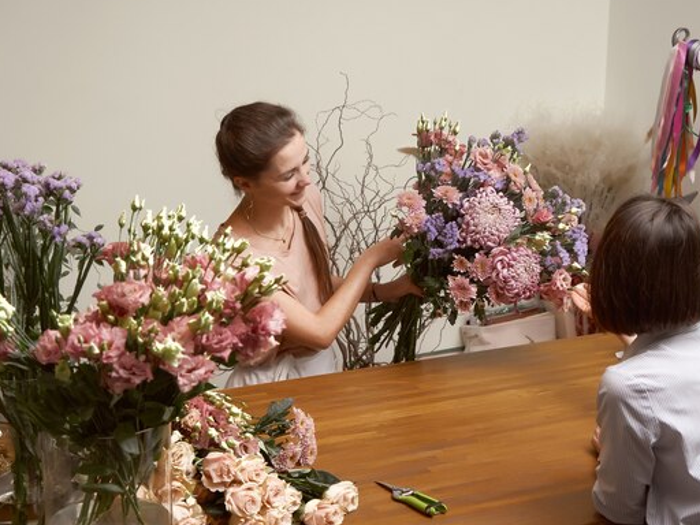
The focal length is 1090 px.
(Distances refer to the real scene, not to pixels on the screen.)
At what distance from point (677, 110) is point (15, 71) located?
2.18 metres

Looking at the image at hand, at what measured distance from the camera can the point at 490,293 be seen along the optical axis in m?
2.49

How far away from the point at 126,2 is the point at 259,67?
52 cm

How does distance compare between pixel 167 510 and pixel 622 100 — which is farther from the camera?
pixel 622 100

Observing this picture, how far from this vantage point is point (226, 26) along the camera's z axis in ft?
12.6

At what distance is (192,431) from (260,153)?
3.50ft

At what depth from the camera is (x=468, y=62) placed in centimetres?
429

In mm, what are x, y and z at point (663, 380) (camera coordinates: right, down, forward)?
(515, 194, 1787)

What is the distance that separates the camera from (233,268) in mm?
1568

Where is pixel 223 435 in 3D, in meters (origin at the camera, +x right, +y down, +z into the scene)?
(-0.22, 0.30, 1.88)

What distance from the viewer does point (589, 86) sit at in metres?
4.54

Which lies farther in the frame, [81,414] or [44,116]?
[44,116]

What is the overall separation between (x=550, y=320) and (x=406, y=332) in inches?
57.2

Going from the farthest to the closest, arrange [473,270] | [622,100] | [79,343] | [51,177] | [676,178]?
[622,100]
[676,178]
[473,270]
[51,177]
[79,343]

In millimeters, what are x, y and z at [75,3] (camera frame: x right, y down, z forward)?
(-905, -855, 3606)

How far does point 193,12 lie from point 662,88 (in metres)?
1.62

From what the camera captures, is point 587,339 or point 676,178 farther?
point 676,178

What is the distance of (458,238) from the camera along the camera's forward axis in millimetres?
2464

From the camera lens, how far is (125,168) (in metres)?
3.82

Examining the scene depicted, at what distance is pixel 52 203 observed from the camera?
1.78 m

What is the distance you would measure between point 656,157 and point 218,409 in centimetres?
225

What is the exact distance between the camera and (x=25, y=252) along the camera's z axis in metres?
1.75

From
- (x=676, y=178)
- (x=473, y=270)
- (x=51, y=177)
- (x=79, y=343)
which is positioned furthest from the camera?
(x=676, y=178)
